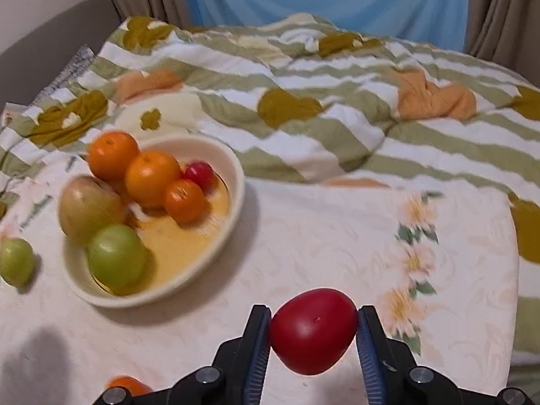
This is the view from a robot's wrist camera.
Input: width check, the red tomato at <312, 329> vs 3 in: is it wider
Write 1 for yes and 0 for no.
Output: 0
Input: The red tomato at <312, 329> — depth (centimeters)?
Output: Close to 10.2 cm.
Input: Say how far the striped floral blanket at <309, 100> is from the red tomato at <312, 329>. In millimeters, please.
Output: I'd say 690 mm.
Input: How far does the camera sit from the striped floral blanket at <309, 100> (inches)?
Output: Close to 27.4 in.
